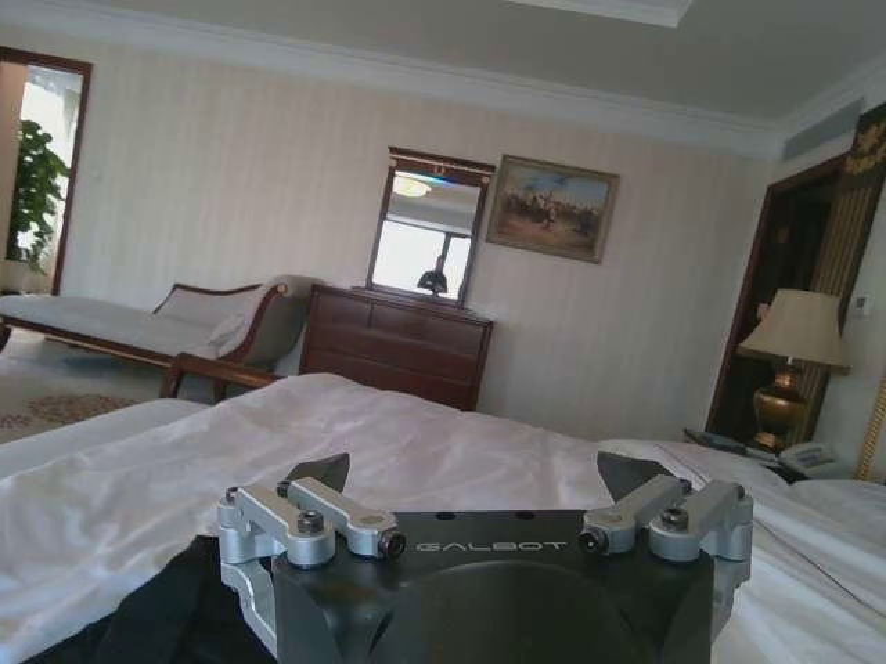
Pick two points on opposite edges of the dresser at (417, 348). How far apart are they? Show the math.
Actual span ~ 111.3 cm
Edge pixels: (307, 325), (483, 363)
Apparent span = sqrt((483 - 307)**2 + (363 - 325)**2) = 180 px
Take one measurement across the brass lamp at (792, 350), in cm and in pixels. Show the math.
Actual span ~ 55.9 cm
Edge pixels: (784, 289), (802, 417)
Apparent span = sqrt((802 - 784)**2 + (417 - 289)**2) = 129 px
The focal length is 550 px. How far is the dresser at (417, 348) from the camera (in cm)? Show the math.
Depth = focal length * actual span / apparent span = 550 * 111.3 / 180 = 340.1 cm
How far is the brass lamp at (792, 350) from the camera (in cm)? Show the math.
Depth = focal length * actual span / apparent span = 550 * 55.9 / 129 = 238.3 cm
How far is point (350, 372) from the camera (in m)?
3.38
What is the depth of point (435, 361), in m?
3.33
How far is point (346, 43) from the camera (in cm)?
360.3
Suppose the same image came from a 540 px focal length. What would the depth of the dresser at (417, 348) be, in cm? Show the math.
Depth = focal length * actual span / apparent span = 540 * 111.3 / 180 = 333.9 cm
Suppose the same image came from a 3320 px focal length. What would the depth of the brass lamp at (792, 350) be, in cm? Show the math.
Depth = focal length * actual span / apparent span = 3320 * 55.9 / 129 = 1438.7 cm
